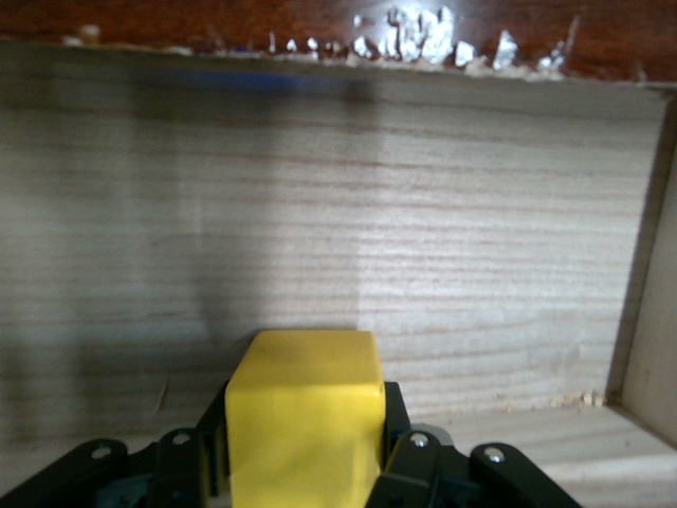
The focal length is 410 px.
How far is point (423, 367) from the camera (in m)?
0.191
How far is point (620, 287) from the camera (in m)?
0.198
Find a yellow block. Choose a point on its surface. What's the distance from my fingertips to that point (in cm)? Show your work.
Where the fingertips would meet: pixel (314, 404), depth: about 16.4 cm
Yellow block: pixel (304, 392), depth: about 12.4 cm
Forward = object depth - fingertip depth = 12.4 - 16.4 = -4.0 cm
Right of the fingertips: about 0.0 cm
Down from the fingertips: about -1.8 cm
Straight-line distance = sqrt(forward^2 + right^2 + down^2) = sqrt((-4.0)^2 + 0.0^2 + (-1.8)^2) = 4.4 cm
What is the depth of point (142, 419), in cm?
17.7
